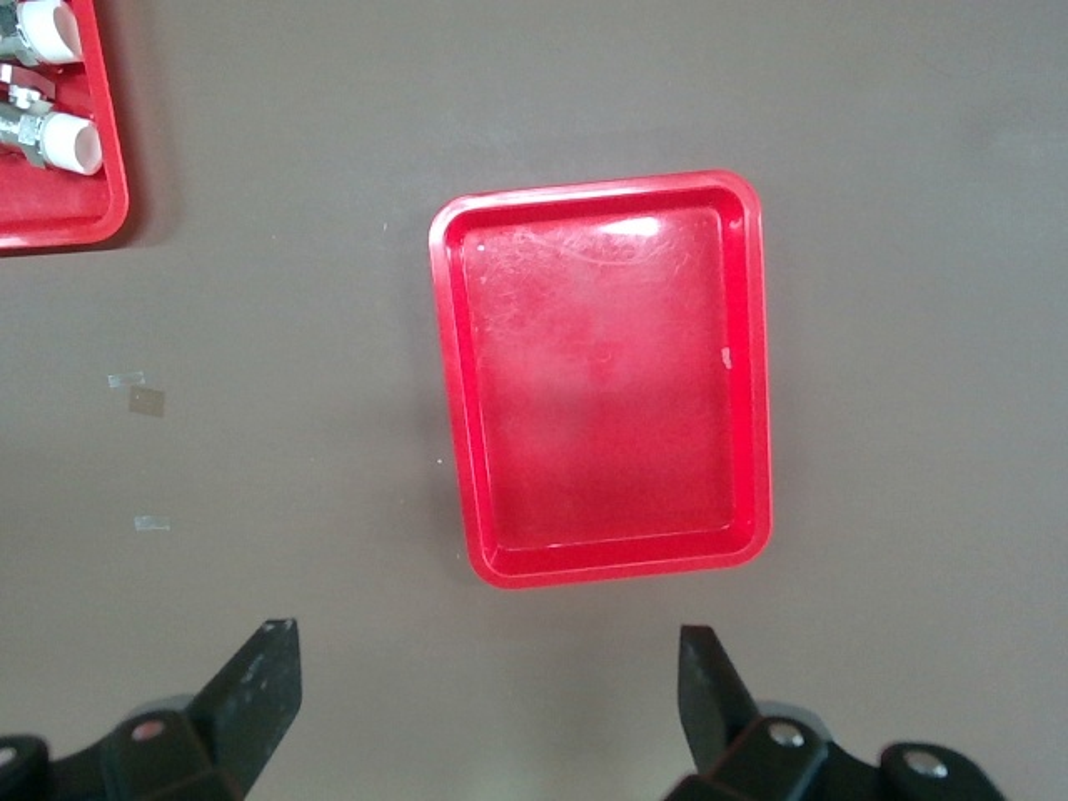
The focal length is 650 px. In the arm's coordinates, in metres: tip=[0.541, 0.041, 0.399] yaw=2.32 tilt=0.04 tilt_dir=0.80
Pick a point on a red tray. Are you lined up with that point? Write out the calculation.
Red tray: pixel (603, 304)
Spot straight below the gripper: (520, 400)
Error right in the picture: about 0.072 m
Error up in the picture: about 0.082 m
Picture right, in the arm's axes = (cos(yaw), sin(yaw)) = (cos(2.32), sin(2.32)) = (-0.681, 0.732)
Picture up, in the arm's axes = (-sin(yaw), cos(yaw)) = (-0.732, -0.681)
Move = error right * picture right + error up * picture up = 0.072 * (-0.681, 0.732) + 0.082 * (-0.732, -0.681) = (-0.109, -0.003) m
Goal = tip + move = (0.541, 0.041) + (-0.109, -0.003) = (0.432, 0.038) m
Length of the move = sqrt((-0.109)^2 + (-0.003)^2) = 0.109 m
Lined up (within 0.02 m)? 0.109 >= 0.02, so no
